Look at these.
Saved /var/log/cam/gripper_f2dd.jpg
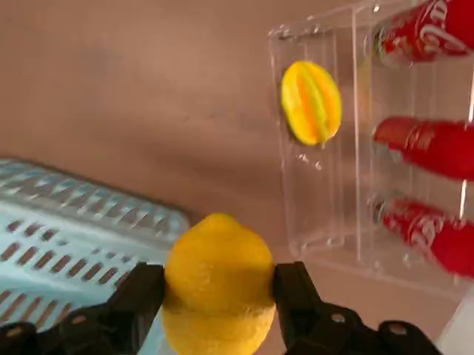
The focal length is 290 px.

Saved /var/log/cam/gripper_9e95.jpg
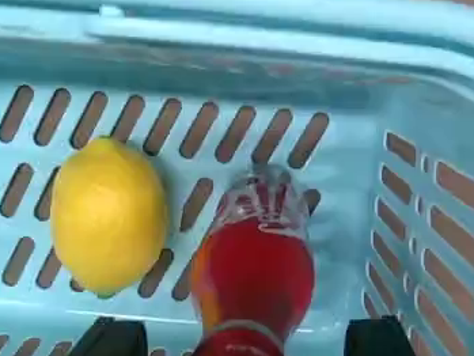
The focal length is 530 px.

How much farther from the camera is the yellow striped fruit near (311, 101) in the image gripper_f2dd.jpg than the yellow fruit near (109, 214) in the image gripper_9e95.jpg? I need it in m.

0.072

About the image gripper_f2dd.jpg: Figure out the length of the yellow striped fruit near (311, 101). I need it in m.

0.102

